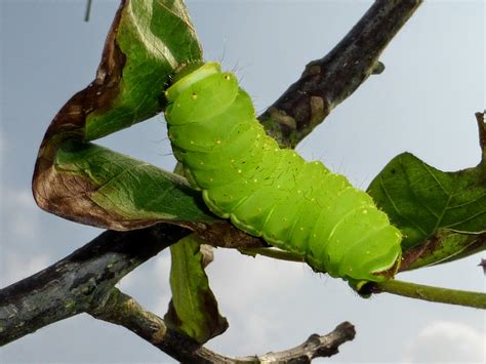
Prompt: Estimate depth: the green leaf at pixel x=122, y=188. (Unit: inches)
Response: Around 12.0 inches.

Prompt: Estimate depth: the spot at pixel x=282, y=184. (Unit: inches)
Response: Around 11.8 inches.

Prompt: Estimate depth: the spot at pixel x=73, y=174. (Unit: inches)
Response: Around 11.8 inches.

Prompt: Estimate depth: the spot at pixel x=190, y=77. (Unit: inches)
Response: Around 11.3 inches.

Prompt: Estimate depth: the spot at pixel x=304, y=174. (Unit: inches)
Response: Around 11.9 inches.

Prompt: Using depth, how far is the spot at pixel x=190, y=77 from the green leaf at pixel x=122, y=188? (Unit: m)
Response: They're about 0.040 metres apart.

